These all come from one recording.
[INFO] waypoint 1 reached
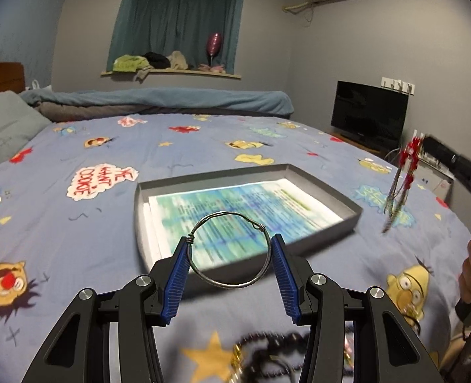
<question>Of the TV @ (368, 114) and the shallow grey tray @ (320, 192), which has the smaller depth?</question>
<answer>the shallow grey tray</answer>
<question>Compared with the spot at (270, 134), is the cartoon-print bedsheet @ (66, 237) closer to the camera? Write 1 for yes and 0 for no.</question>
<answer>1</answer>
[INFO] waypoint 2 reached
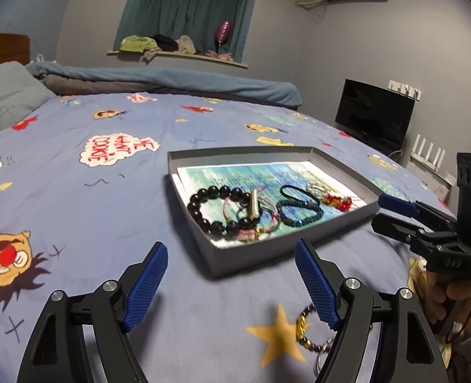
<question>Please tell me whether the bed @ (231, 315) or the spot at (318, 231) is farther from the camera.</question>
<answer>the spot at (318, 231)</answer>
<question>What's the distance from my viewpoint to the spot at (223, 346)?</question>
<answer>around 0.104 m</answer>
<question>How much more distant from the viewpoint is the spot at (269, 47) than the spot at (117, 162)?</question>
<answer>around 1.771 m</answer>
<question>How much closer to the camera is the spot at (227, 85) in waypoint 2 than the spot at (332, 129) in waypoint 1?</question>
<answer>0.760 m</answer>
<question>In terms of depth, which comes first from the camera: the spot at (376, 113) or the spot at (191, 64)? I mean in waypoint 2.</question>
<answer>the spot at (376, 113)</answer>
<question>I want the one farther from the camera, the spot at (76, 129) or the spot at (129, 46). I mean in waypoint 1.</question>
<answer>the spot at (129, 46)</answer>
